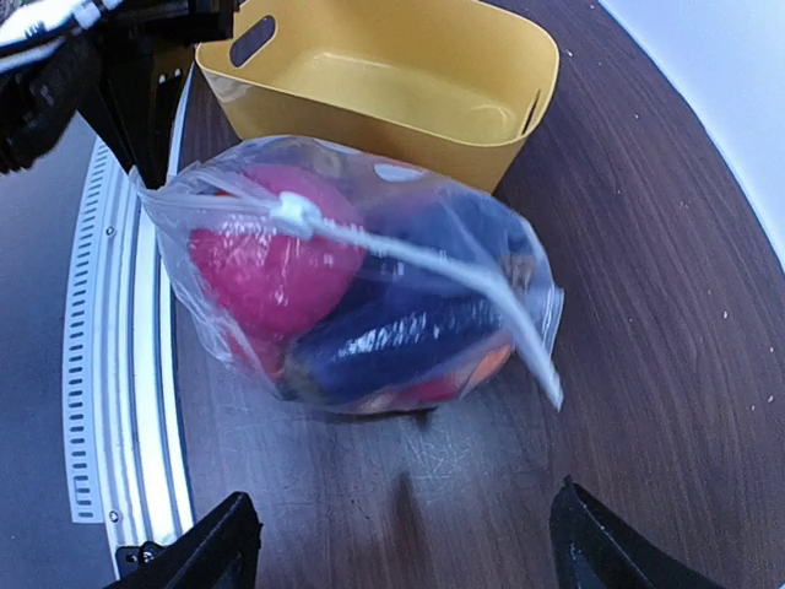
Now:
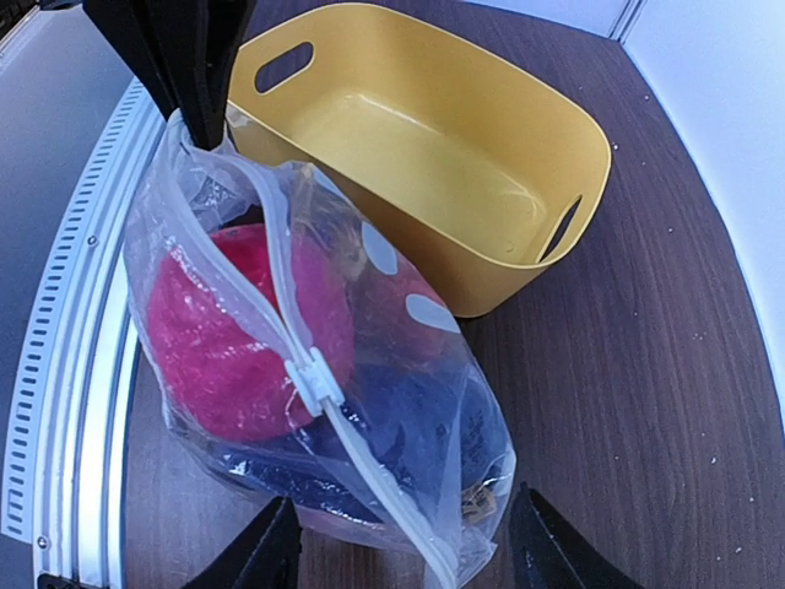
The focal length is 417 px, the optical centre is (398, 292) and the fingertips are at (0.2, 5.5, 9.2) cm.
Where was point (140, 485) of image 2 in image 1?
[198, 431]
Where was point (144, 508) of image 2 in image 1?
[205, 453]
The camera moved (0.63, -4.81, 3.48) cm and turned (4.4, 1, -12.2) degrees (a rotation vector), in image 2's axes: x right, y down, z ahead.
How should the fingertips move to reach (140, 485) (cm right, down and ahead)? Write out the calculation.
Match in image 1: (198, 431)
Lens distortion: too large to triangulate
Estimated depth ≈ 24.8 cm
Right of the camera ≈ -19.4 cm
Down from the camera ≈ 14.5 cm
From the fingertips = (right, down, depth) − fingertips = (-19.4, 14.5, 24.8) − (0.2, 5.5, 9.2) = (-19.6, 9.0, 15.6) cm
Is that point where the fingertips would close? no
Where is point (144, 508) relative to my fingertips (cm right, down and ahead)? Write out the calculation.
Match in image 1: (205, 453)
Lens distortion: too large to triangulate
Estimated depth ≈ 24.1 cm
Right of the camera ≈ -19.0 cm
Down from the camera ≈ 16.1 cm
From the fingertips = (right, down, depth) − fingertips = (-19.0, 16.1, 24.1) − (0.2, 5.5, 9.2) = (-19.2, 10.6, 14.9) cm
Is that point where the fingertips would close? no
